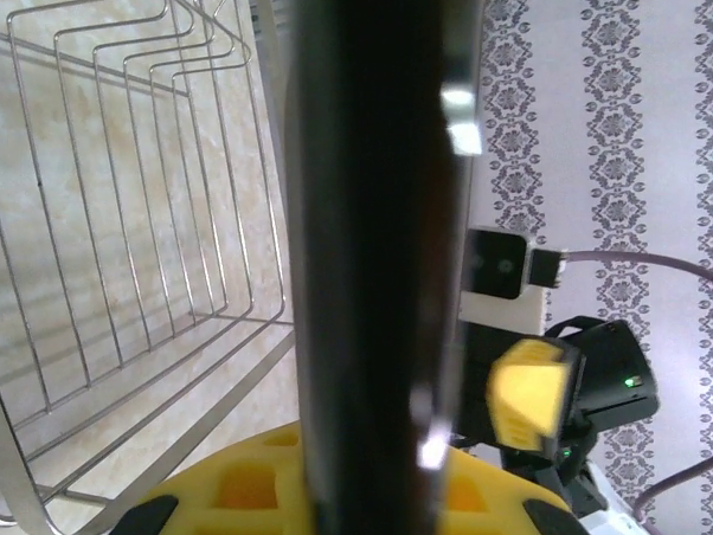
(1) In this picture, how far from the camera is point (x=681, y=114)? [cm] No need to be exact. Leave out the unit.
Solution: 63
(2) What's the z-distance of point (x=612, y=245) from the camera? [cm] No need to be exact. Leave out the unit.
Solution: 68
(3) Say the depth of point (x=178, y=184). [cm] No need to be exact. Leave out the unit.
Solution: 43
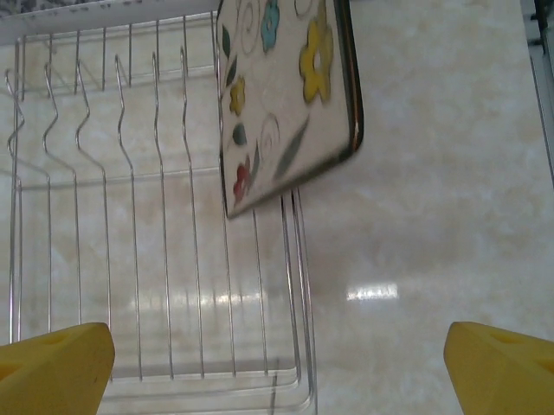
(4) In this picture, how far from the camera is point (x=258, y=185)? [cm] No need to be exact. Leave out the unit.
Solution: 24
(5) What's the z-distance of point (x=412, y=347) from the camera? [cm] No need to be exact. Leave out the unit.
Solution: 32
(6) Say the depth of point (x=320, y=382). [cm] No need to be exact. Leave out the unit.
Solution: 32
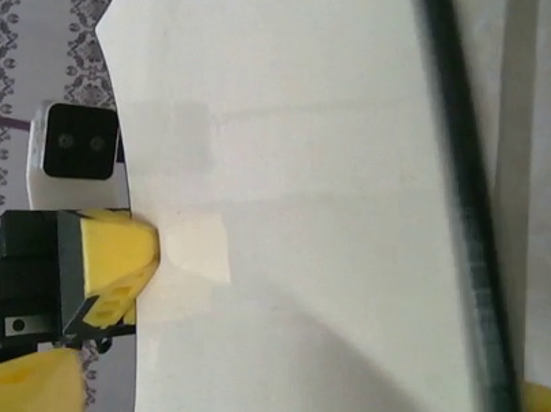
(7) In this picture, how far from the camera is point (x=403, y=68)? [cm] No need to be exact. Leave out the unit.
Solution: 9
(8) What's the z-distance of point (x=134, y=307) from the camera? [cm] No need to be exact. Leave out the unit.
Solution: 25
(9) Say the depth of point (x=425, y=407). [cm] No need to be exact. Leave out the unit.
Solution: 8
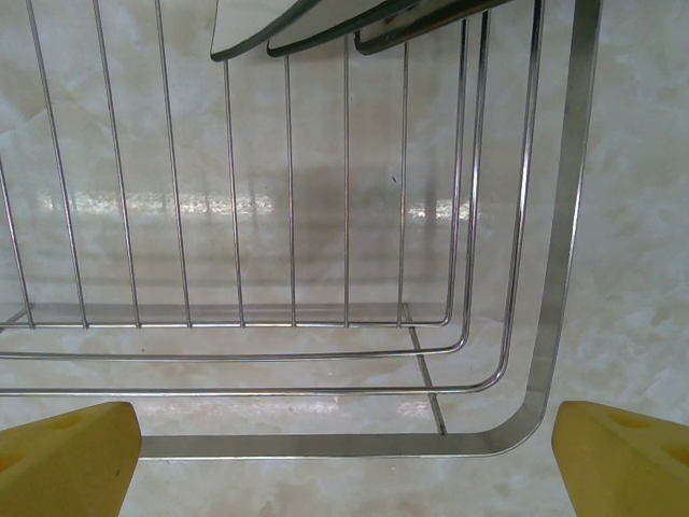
(10) In this picture, how far from the camera is point (x=516, y=438)? [cm] No need to be exact. Leave out the unit.
Solution: 16
(11) What's the z-distance of point (x=600, y=52) from the camera? [cm] No need to be exact. Leave out the unit.
Solution: 23
(12) Say the depth of point (x=43, y=280). [cm] No need to be exact. Leave out the unit.
Solution: 26
